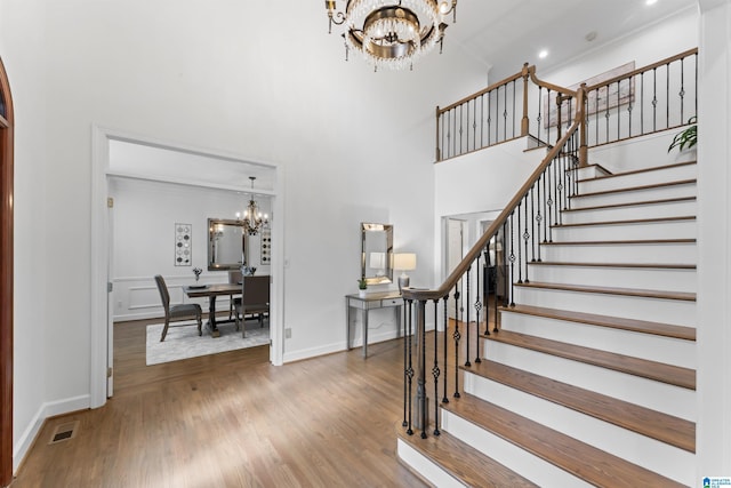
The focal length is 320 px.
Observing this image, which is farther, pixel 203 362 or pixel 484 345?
pixel 203 362

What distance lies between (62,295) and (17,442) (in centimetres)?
109

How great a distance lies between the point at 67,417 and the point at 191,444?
124cm

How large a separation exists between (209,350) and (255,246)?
4.08 metres

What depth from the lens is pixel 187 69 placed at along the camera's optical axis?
10.7 ft

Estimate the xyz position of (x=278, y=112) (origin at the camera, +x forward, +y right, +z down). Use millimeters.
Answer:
(3820, -1043, -1568)

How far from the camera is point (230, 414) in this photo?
106 inches

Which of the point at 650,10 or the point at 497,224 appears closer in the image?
the point at 497,224

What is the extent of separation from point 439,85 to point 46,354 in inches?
239

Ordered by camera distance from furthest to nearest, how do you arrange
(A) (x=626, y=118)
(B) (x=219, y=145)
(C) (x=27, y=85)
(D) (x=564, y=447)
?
(A) (x=626, y=118) > (B) (x=219, y=145) > (C) (x=27, y=85) > (D) (x=564, y=447)

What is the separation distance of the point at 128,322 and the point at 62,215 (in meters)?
4.38

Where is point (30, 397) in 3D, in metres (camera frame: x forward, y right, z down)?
(2.31, -2.42, 1.10)

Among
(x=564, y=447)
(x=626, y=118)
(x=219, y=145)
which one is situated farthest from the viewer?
(x=626, y=118)

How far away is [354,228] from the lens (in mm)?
4488

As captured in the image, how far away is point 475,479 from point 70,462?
2540 mm

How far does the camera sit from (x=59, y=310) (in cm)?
267

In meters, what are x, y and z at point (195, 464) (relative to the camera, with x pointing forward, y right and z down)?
(2.06, -1.09, 1.42)

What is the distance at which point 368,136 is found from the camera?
462 centimetres

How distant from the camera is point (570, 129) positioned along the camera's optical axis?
3746mm

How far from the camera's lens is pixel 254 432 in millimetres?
2414

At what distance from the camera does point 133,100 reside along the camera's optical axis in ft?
9.83

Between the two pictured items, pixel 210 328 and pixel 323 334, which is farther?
pixel 210 328

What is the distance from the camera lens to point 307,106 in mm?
4047
